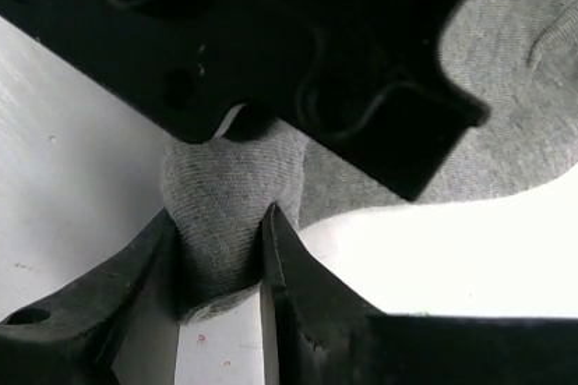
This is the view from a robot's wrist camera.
<question>Do you need to move left to be aligned with the grey sock at (x=529, y=45)?
A) No
B) Yes</question>
<answer>A</answer>
<question>How far ahead, along the approach direction, is the grey sock at (x=529, y=45) from the gripper fingers?
A) 1.5 inches
B) 2.5 inches</question>
<answer>B</answer>
